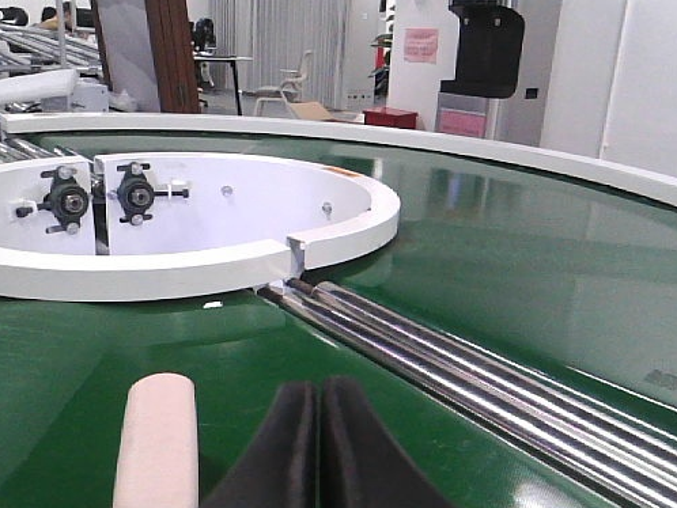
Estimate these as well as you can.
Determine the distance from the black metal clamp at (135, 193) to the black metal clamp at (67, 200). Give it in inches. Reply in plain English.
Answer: They're about 4.6 inches apart.
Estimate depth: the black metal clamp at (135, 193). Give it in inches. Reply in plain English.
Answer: The depth is 44.2 inches.
